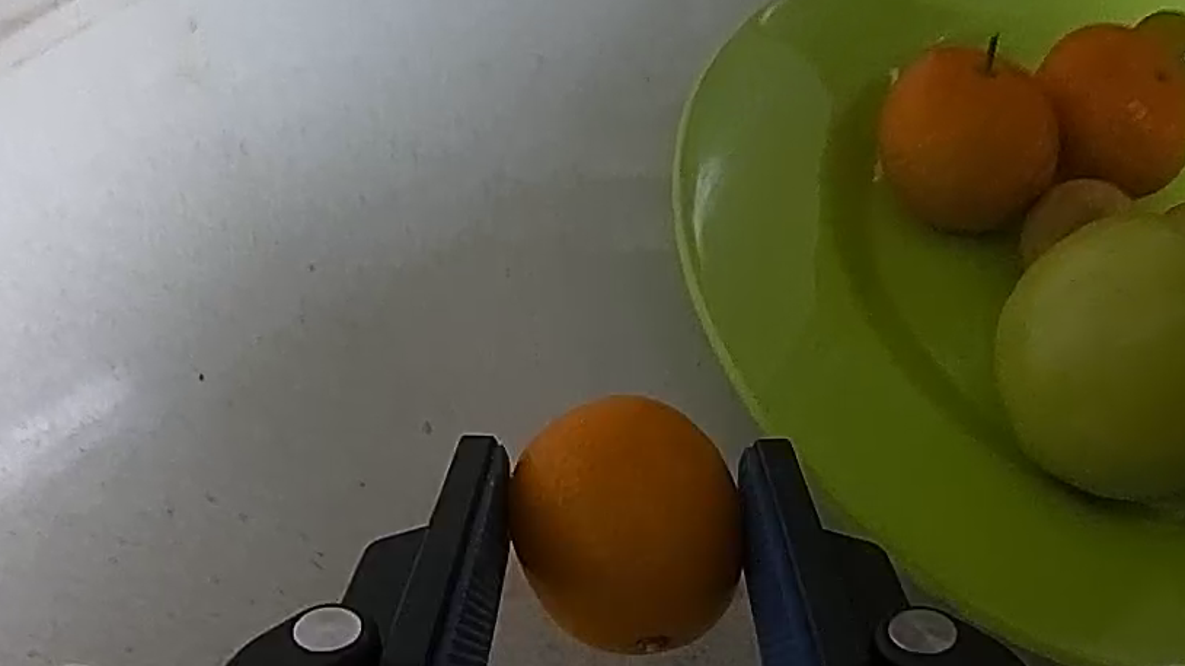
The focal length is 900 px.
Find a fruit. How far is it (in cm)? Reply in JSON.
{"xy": [629, 545], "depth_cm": 10.5}
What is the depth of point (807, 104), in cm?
20.8
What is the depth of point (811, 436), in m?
0.143
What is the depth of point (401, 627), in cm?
8.0
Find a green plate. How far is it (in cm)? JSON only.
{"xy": [847, 322], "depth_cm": 16.6}
